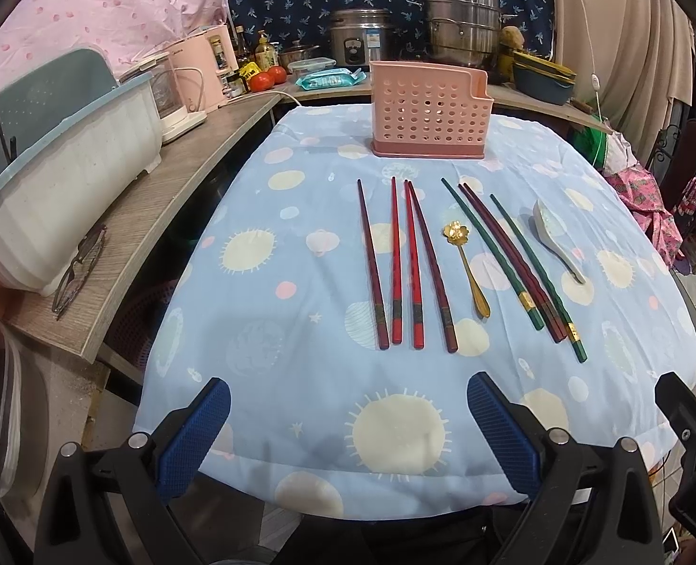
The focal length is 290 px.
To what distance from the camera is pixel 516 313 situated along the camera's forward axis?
23.0 centimetres

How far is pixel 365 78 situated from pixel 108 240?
83.9 centimetres

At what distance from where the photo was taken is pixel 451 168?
0.38 meters

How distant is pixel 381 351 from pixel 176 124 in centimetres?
67.0

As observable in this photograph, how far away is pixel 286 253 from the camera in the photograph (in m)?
0.29

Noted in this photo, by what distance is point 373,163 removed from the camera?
0.40m

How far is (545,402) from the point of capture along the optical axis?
0.17m

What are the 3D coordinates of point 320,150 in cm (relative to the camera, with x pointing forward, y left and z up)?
(43.5, 4.3, 21.4)

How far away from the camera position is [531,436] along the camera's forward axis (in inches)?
2.46

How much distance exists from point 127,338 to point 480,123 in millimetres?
743

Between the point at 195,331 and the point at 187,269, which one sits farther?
the point at 187,269

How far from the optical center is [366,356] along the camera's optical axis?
0.22m

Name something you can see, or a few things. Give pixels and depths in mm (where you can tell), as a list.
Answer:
- wooden counter (156,212): 305 mm
- gold flower spoon (467,261): 273 mm
- pink perforated utensil holder (430,115): 358 mm
- blue spotted cloth (299,278): 273 mm
- white ceramic spoon (557,240): 283 mm
- white bin (61,188)

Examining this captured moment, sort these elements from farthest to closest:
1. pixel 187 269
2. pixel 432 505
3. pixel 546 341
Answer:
pixel 187 269, pixel 546 341, pixel 432 505

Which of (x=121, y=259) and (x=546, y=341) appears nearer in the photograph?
(x=546, y=341)

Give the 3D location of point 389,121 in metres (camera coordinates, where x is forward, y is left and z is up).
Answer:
(0.371, -0.059, 0.232)

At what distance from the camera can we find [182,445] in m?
0.07

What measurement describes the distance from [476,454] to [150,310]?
64.3 cm
